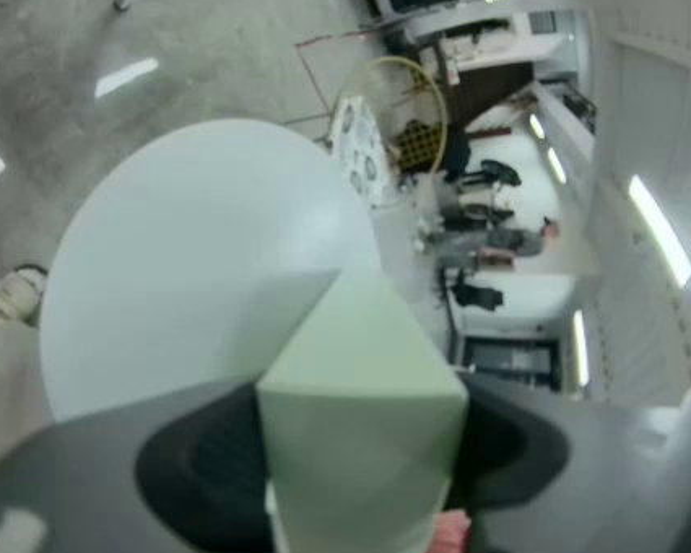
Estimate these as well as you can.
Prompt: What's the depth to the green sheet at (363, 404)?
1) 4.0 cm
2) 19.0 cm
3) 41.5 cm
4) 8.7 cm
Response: 4

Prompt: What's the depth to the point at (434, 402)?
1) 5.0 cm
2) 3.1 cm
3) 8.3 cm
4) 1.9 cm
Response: 3

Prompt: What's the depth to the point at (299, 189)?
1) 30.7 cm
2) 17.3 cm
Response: 1

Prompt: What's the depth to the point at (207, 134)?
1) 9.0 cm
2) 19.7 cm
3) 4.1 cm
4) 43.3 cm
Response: 2

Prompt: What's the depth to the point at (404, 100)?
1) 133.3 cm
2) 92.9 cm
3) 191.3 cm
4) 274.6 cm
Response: 4

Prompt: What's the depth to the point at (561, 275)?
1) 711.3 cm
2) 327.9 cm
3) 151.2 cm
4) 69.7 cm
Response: 2

